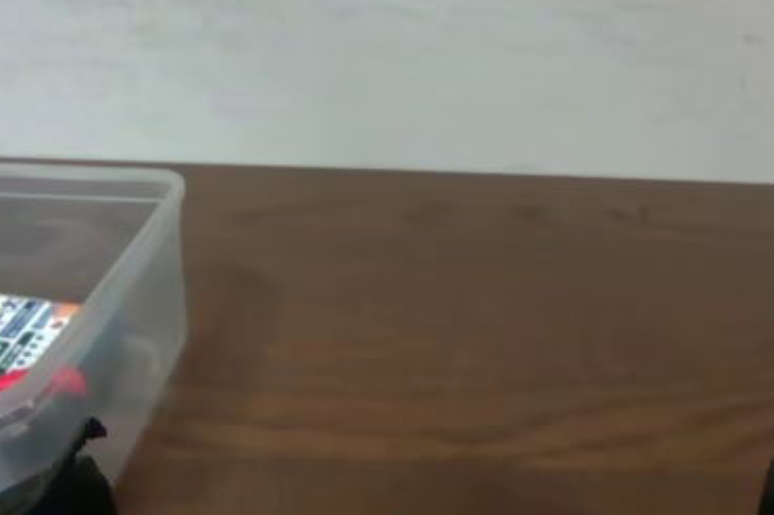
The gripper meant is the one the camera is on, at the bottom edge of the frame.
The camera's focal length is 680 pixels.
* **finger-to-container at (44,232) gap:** 350 millimetres
